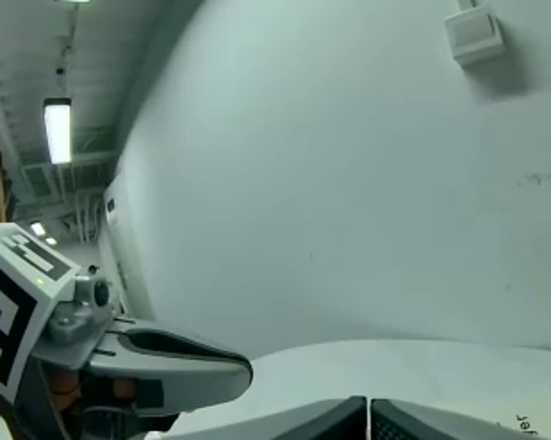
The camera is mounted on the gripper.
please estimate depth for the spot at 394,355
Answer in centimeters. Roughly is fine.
46 cm.

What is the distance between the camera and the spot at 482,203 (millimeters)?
372 mm.

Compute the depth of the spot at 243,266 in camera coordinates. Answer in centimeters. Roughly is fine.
103 cm.

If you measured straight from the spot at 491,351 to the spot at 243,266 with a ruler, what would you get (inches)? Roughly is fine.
34 in.

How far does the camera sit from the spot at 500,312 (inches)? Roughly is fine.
14 in.

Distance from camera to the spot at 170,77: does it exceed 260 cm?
No.

